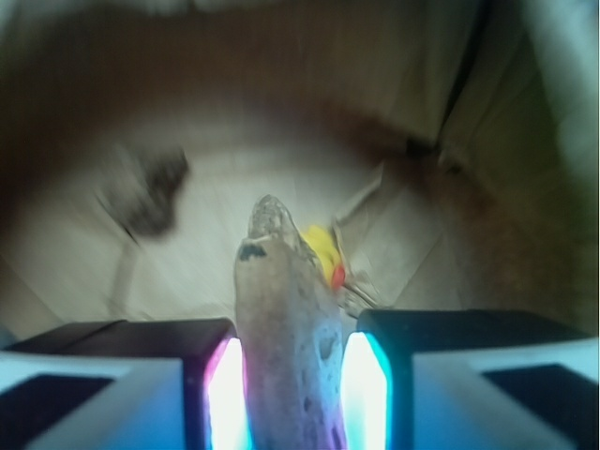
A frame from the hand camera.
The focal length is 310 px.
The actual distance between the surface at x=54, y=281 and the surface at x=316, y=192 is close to 13.3 centimeters.
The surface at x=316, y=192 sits 15.5 centimeters from the camera.
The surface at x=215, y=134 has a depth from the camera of 15.3 centimeters.
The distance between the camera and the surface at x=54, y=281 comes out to 14.0 centimeters.
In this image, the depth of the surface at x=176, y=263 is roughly 14.6 centimeters.
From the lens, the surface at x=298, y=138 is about 15.6 centimeters away.
